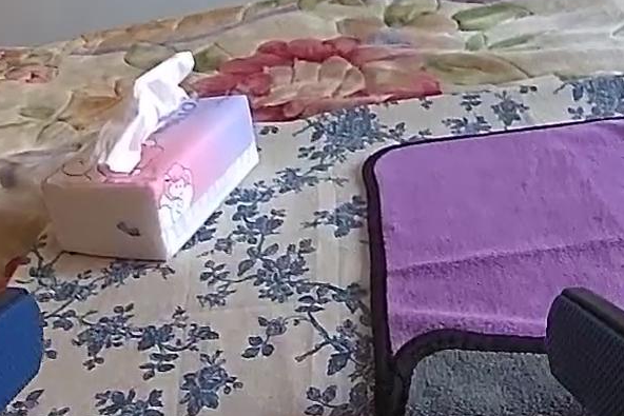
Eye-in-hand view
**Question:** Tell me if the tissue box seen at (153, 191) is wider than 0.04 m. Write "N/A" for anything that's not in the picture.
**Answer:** Yes.

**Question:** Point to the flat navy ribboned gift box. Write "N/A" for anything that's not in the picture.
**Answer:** N/A

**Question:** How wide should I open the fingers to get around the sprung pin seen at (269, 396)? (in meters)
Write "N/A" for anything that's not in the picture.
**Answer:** N/A

